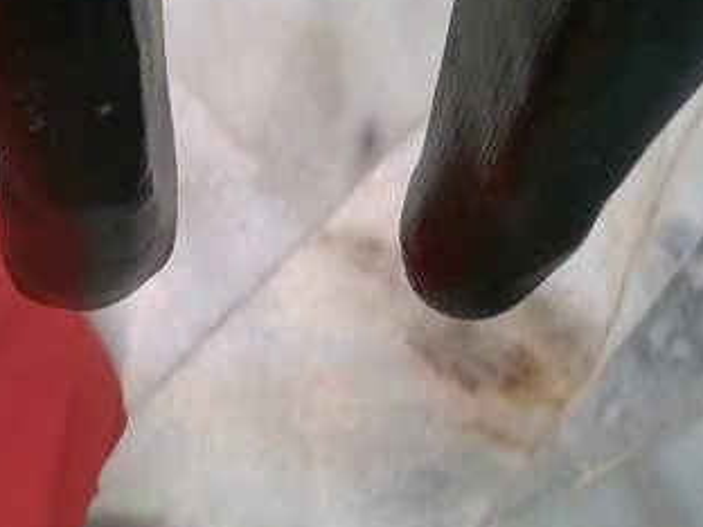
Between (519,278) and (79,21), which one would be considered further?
(519,278)

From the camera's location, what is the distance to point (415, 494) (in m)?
0.723

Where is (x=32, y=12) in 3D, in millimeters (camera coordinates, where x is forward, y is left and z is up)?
(54, 19, 15)

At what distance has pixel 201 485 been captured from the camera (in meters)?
0.682

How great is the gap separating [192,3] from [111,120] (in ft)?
2.231

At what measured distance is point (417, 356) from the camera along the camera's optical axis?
702mm

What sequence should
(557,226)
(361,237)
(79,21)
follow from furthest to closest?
(361,237) → (557,226) → (79,21)

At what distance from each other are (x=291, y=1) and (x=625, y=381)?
411mm

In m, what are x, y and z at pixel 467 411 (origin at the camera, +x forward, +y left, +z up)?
(0.729, -0.088, -0.114)

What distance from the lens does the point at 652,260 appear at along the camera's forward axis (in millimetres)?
785

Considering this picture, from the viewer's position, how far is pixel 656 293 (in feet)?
2.586

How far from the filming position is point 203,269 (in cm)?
67.7

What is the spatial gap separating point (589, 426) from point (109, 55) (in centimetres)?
76.9

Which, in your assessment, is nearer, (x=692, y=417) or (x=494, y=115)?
(x=494, y=115)

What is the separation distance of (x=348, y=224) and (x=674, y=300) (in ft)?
1.005

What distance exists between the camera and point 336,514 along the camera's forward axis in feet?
2.307

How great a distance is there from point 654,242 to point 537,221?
2.420ft

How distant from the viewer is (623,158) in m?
0.073

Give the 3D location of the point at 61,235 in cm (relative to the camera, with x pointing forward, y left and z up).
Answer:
(7.7, 2.5, 0.2)

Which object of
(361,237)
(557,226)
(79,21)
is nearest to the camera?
(79,21)

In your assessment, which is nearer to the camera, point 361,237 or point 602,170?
point 602,170

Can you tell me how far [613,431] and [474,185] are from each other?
2.475 feet

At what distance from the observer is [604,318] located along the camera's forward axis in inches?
30.71
